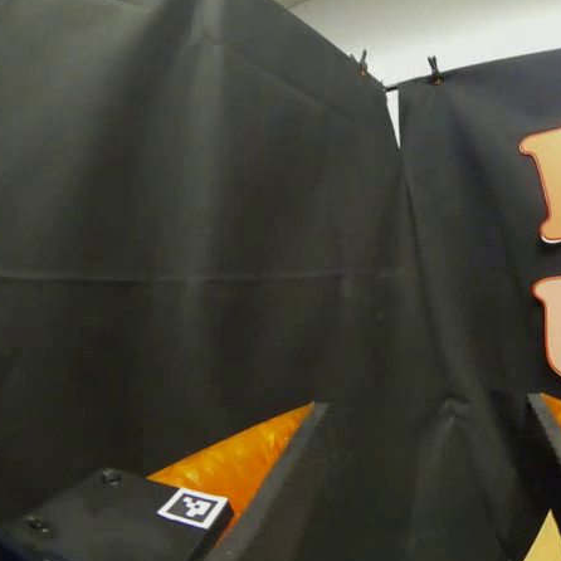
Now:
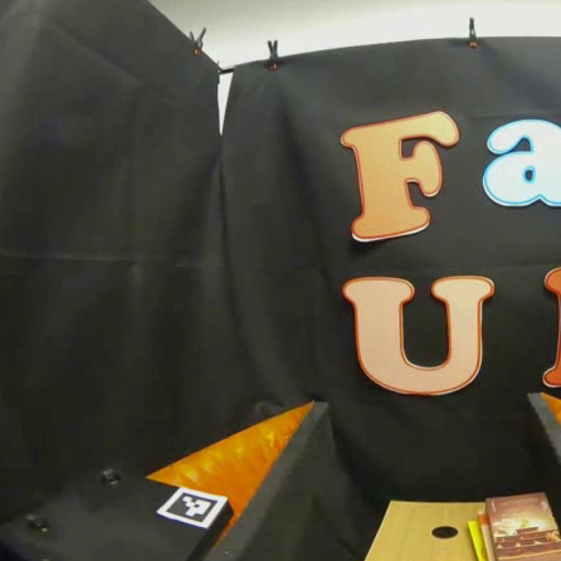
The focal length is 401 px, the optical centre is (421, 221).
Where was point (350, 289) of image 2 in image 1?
[540, 289]
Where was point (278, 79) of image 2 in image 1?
[445, 94]
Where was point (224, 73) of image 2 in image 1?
[389, 91]
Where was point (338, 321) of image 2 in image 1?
[528, 319]
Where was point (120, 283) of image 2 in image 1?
[331, 295]
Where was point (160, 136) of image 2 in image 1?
[350, 155]
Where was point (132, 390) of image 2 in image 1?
[341, 395]
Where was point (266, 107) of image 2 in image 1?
[439, 121]
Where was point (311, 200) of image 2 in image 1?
[495, 207]
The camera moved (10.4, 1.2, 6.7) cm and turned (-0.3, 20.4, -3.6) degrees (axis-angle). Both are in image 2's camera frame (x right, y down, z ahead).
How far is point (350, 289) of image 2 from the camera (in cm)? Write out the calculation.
In image 1: (540, 289)
Lens distortion: too large to triangulate
Estimated depth: about 91.1 cm
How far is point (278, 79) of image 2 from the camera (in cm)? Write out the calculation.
In image 1: (445, 94)
Lens distortion: too large to triangulate
Estimated depth: about 104.2 cm
